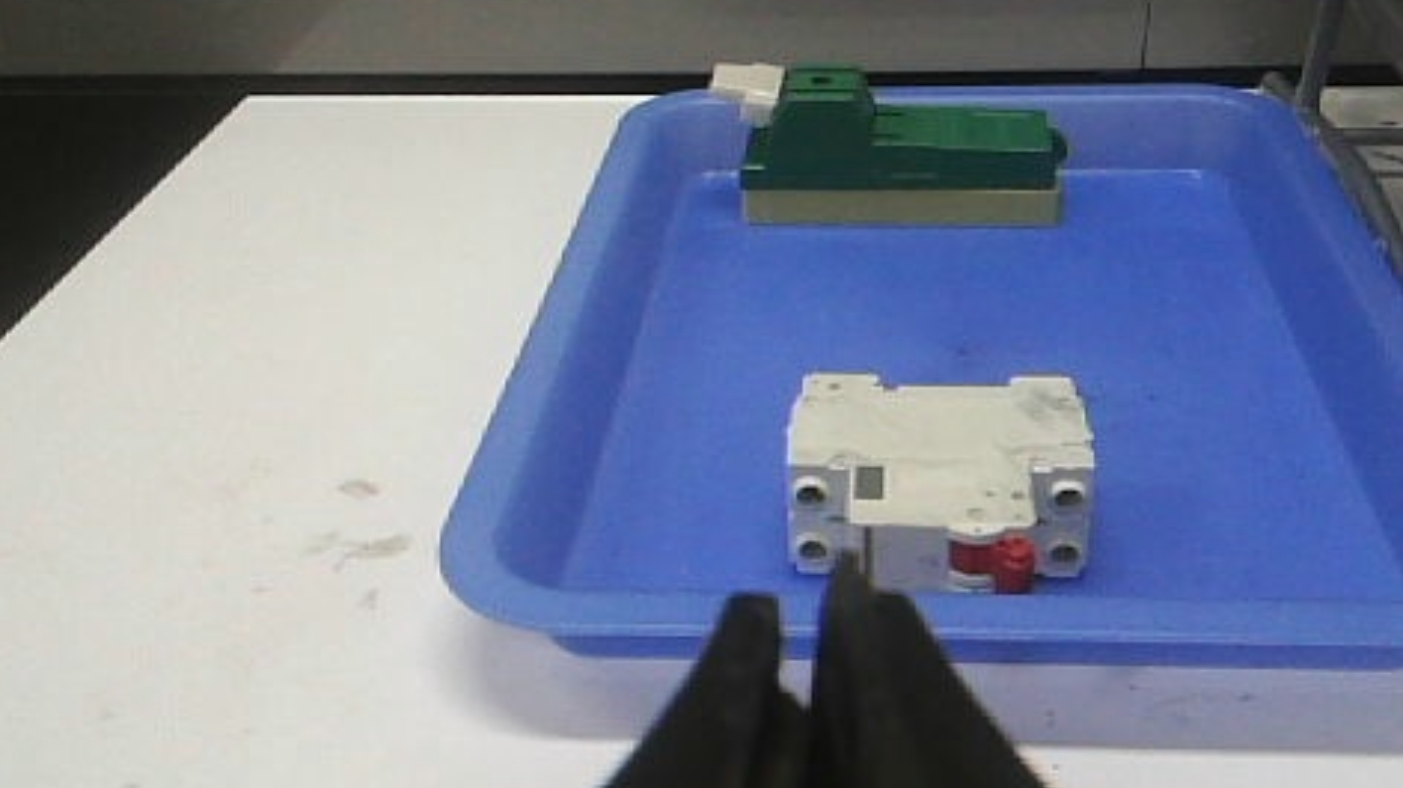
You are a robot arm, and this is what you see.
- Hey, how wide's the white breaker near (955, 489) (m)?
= 0.074
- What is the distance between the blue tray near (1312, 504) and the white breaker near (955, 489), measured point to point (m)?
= 0.112
